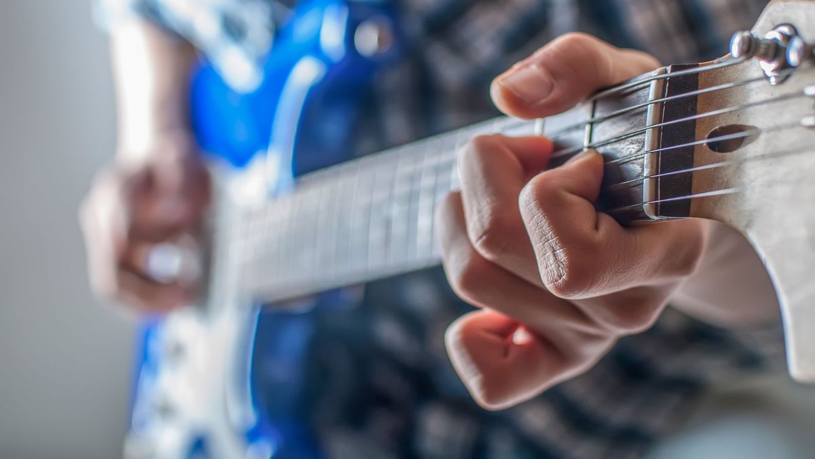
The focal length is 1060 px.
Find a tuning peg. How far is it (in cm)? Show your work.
Position in the image: (769, 51)
Endpoints: (730, 43), (807, 57)
Size in the image = sqrt((807 - 730)^2 + (57 - 43)^2) = 78 px
Real size ≈ 2.0 cm
Distance from the camera = focal length * real size / size in the image = 1060 * 2.0 / 78 = 27.2 cm
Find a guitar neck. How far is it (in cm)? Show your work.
Position in the image: (396, 206)
Endpoints: (227, 261), (644, 121)
Size in the image = sqrt((644 - 227)^2 + (261 - 121)^2) = 440 px
Real size ≈ 21.0 cm
Distance from the camera = focal length * real size / size in the image = 1060 * 21.0 / 440 = 50.6 cm
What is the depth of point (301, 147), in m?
0.623
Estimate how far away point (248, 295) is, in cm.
63.3
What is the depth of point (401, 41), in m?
0.606
